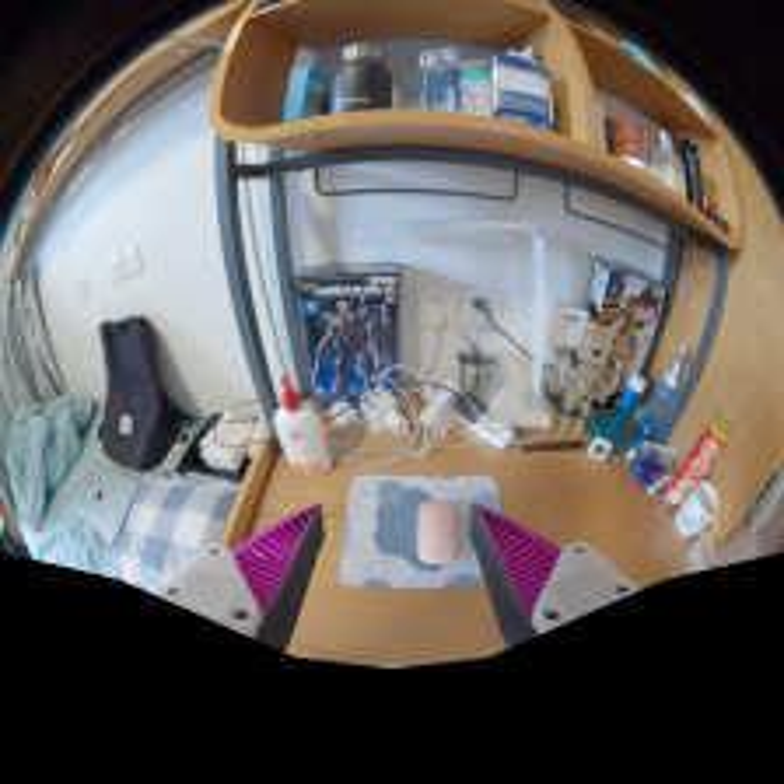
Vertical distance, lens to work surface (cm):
51.9
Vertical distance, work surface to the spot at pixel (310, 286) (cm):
32.9
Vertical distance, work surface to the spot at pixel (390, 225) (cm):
43.6
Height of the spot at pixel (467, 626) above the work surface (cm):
0.0
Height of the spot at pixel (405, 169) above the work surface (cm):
56.5
